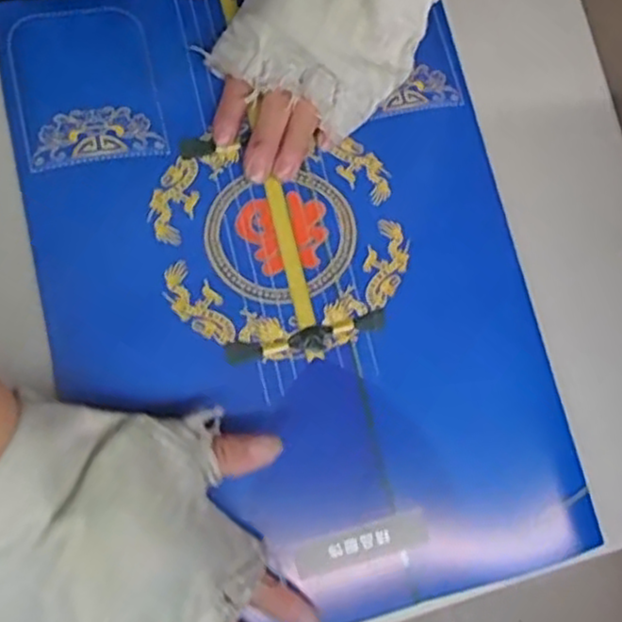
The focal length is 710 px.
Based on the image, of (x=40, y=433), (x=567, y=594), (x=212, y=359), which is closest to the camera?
(x=40, y=433)

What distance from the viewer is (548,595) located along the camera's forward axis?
510 mm

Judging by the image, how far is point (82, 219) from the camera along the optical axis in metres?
0.40

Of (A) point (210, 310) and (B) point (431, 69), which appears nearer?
(A) point (210, 310)

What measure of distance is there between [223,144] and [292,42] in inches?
2.82

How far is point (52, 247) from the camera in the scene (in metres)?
0.40

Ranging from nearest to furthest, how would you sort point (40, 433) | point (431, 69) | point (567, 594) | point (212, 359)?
1. point (40, 433)
2. point (212, 359)
3. point (431, 69)
4. point (567, 594)

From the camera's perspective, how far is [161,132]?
42.1cm

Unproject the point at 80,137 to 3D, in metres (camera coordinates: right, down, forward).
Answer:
(-0.133, -0.100, 0.409)

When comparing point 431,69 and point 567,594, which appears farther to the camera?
point 567,594

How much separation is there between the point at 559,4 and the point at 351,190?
208 millimetres

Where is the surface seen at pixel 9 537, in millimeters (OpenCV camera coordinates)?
(-128, 96, 309)

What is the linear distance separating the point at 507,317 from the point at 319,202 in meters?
0.14

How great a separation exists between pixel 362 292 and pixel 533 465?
0.479ft

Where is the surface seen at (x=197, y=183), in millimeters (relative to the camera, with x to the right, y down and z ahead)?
(-67, -76, 422)

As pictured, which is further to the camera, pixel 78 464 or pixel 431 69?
pixel 431 69

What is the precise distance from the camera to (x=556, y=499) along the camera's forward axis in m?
0.43

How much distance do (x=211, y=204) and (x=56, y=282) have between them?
9.8cm

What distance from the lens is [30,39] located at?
0.41 m

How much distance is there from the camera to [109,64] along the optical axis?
42.1 cm

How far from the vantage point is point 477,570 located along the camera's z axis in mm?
412

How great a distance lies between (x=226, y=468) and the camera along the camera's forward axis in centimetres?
37.0

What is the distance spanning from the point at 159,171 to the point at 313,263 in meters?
0.10
